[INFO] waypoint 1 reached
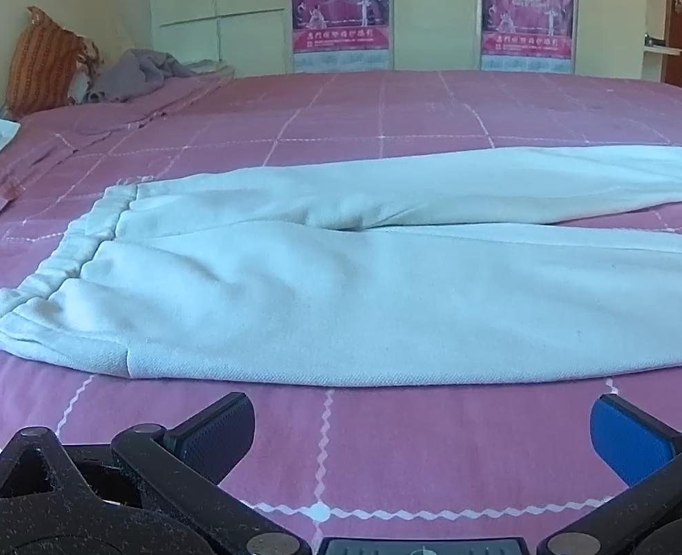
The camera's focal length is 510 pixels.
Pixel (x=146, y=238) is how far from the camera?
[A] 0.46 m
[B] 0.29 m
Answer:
[A] 0.46 m
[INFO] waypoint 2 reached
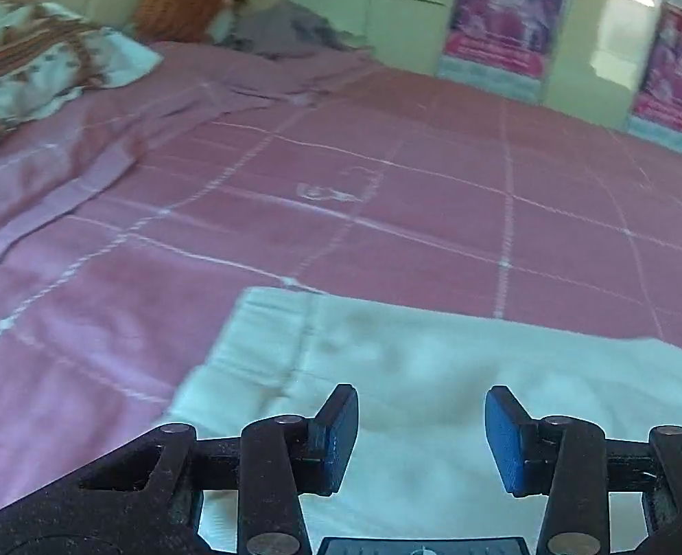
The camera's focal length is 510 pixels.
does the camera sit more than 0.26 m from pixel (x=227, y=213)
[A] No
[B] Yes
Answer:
[B] Yes
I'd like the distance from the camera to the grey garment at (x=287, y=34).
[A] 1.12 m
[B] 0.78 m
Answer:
[A] 1.12 m
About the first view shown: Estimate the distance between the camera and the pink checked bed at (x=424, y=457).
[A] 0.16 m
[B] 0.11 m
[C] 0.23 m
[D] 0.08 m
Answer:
[C] 0.23 m
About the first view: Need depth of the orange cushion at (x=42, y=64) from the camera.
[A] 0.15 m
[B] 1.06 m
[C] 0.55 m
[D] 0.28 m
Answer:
[B] 1.06 m
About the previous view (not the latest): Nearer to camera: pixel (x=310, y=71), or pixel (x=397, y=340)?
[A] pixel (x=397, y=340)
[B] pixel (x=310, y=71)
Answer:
[A] pixel (x=397, y=340)
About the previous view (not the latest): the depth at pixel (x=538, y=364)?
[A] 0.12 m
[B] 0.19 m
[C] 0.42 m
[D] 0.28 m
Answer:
[D] 0.28 m
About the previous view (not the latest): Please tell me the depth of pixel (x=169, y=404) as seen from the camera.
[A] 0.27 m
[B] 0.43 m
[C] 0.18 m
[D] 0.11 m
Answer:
[A] 0.27 m
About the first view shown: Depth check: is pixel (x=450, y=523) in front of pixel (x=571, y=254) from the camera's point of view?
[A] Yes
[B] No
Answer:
[A] Yes
